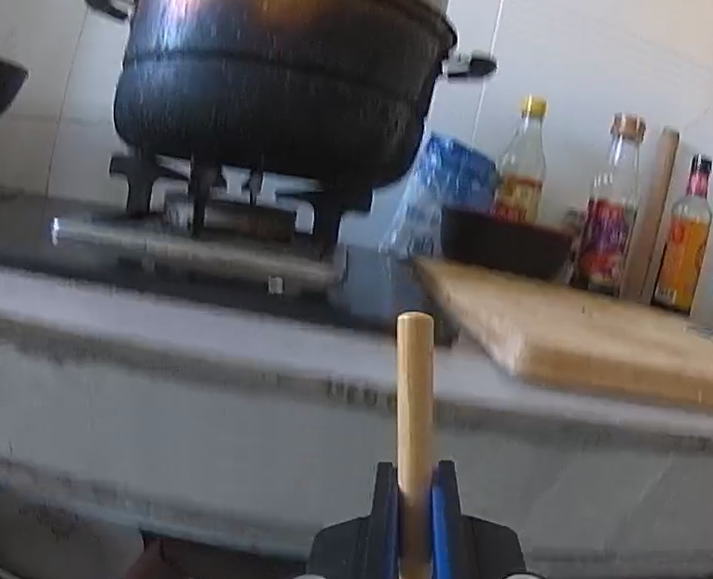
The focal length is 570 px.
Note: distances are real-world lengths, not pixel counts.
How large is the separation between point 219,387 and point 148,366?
2.9 cm

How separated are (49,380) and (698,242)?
79.5 centimetres

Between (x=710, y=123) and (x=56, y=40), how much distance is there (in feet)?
3.326

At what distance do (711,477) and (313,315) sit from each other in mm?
212

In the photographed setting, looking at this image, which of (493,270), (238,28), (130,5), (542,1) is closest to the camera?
(238,28)

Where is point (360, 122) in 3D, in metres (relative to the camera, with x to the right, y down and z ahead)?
(0.001, -0.118, 0.392)

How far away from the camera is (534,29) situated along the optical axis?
28.86 inches

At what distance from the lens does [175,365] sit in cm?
20.8

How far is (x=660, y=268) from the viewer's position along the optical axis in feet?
2.431

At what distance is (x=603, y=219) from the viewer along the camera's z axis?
0.619 metres

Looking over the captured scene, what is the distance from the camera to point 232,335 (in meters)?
0.238

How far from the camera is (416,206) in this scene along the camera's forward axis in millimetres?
715

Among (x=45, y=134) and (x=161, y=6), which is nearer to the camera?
(x=161, y=6)

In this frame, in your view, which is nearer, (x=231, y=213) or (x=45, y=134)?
(x=231, y=213)

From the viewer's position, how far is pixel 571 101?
74.7 cm

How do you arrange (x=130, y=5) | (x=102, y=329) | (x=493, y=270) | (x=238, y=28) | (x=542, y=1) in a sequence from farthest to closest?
(x=542, y=1), (x=493, y=270), (x=130, y=5), (x=238, y=28), (x=102, y=329)

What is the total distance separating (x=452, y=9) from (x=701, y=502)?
2.328ft

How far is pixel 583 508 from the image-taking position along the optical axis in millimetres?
220

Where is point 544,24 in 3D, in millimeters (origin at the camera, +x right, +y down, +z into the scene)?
(260, -388, 733)

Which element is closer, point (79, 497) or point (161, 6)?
point (79, 497)

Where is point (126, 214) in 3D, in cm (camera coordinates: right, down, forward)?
(-19.7, -6.6, 46.0)

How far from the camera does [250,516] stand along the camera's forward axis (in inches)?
8.49

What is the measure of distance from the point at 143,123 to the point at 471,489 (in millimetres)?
334
